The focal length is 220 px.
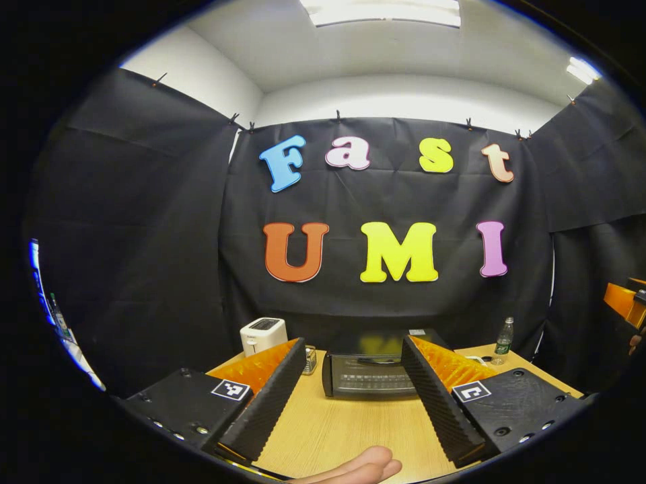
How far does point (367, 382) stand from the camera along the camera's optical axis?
0.412 meters

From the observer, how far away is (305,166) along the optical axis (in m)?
0.977

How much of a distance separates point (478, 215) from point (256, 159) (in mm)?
1148

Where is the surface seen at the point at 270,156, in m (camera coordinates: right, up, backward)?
(-0.290, 0.497, -1.019)

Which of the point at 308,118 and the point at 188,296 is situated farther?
the point at 308,118

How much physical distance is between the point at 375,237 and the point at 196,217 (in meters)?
0.787

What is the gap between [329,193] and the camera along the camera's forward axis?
936 mm

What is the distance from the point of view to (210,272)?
2.871 feet

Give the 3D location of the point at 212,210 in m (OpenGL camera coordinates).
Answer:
(-0.524, 0.165, -0.912)

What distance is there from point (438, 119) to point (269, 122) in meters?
1.077

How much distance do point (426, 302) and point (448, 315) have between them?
0.414 ft

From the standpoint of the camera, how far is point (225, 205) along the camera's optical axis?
0.961m

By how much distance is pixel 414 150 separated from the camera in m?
0.900

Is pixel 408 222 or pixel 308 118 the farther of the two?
pixel 308 118

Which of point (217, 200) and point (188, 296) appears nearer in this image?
point (188, 296)

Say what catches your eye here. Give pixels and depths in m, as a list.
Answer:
- oven [365,375]: 0.412 m

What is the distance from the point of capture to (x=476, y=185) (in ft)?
2.561

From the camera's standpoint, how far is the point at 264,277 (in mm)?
909
